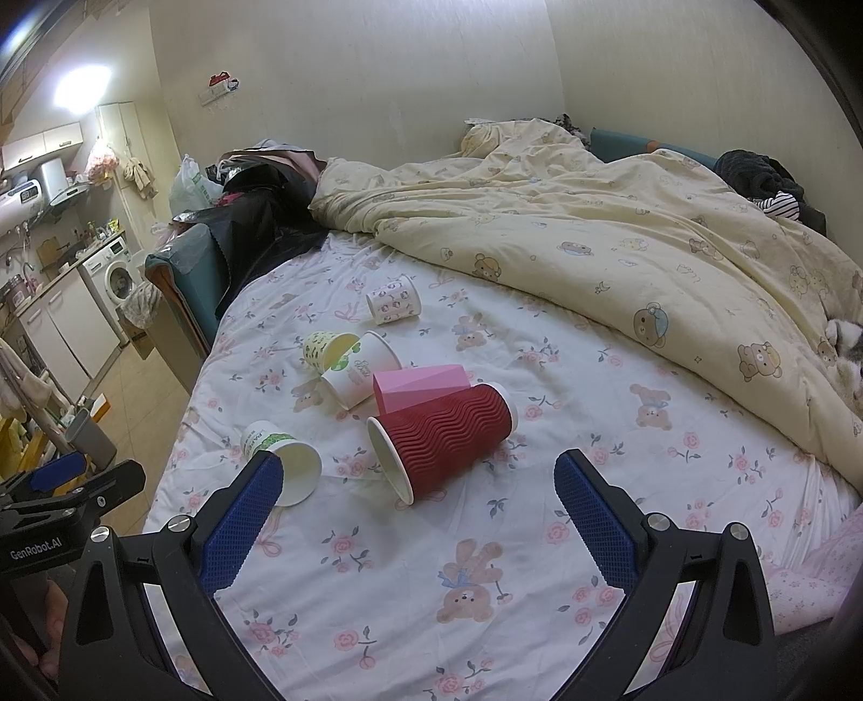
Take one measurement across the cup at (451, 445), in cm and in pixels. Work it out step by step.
Physical size ≈ 7.1 cm
Edge pixels: (432, 399), (463, 471)
Apparent size = √((463 - 432)² + (471 - 399)²) = 78 px
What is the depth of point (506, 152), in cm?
105.2
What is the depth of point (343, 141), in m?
1.333
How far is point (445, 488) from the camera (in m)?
0.302
